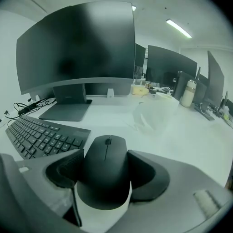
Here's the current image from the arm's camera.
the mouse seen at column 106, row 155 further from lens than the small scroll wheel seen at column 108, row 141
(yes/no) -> No
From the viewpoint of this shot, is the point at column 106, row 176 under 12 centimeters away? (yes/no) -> Yes
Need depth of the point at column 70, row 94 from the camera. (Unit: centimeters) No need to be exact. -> 27
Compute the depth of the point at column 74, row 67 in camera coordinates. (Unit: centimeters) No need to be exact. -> 16
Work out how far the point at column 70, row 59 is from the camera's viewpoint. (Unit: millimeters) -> 146
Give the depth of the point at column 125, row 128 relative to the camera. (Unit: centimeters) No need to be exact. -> 20
